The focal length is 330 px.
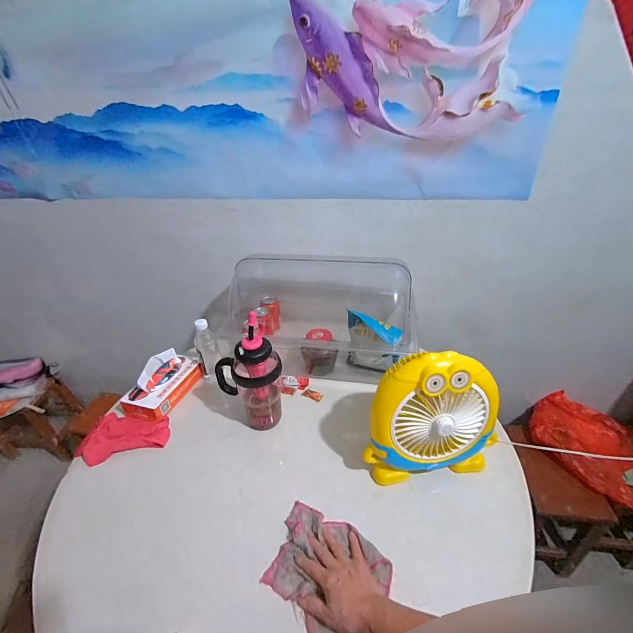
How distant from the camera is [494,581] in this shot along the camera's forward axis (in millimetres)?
537

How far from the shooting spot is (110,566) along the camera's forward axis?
1.857ft

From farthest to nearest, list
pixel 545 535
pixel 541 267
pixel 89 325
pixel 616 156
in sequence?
pixel 89 325 → pixel 545 535 → pixel 541 267 → pixel 616 156

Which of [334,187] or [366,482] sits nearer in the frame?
[366,482]

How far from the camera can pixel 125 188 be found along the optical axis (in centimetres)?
108.4

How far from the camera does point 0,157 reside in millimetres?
1051

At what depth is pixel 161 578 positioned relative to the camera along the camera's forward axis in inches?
21.59

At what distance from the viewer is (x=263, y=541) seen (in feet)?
1.95

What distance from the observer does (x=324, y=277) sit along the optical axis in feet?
3.66

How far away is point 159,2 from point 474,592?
4.316 ft

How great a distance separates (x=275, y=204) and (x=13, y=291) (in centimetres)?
119.7

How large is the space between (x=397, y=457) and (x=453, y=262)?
0.70 m

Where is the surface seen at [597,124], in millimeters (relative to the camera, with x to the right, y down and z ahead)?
(683, -466, 801)

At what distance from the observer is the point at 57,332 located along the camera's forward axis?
145.0 cm

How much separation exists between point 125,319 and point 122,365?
0.25m

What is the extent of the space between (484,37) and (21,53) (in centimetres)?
119.9

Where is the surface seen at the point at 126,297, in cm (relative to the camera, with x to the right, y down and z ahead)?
(-79.2, -7.7, 137.5)

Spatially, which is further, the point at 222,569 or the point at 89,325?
the point at 89,325

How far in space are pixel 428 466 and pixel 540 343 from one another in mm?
829

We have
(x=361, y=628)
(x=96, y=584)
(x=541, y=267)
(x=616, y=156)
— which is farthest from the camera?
(x=541, y=267)

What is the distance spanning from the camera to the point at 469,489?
0.66m

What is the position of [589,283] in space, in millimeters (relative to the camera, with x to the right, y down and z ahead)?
(845, -103, 1023)

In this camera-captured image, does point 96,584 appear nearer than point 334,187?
Yes
